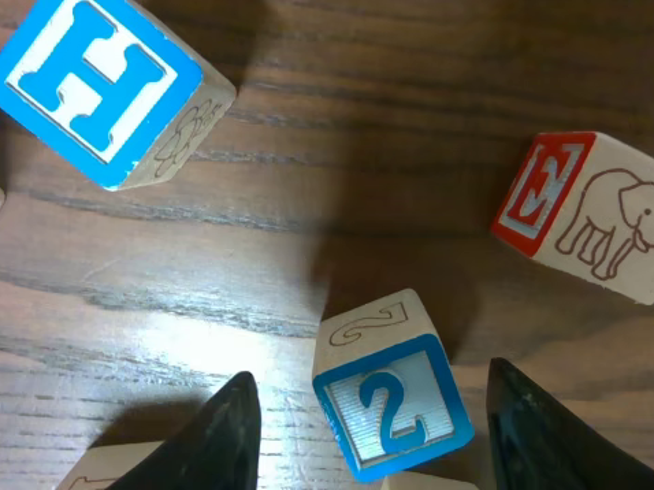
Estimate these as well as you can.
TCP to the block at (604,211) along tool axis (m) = 0.015
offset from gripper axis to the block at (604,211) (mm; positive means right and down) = +51, -39
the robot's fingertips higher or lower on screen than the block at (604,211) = lower
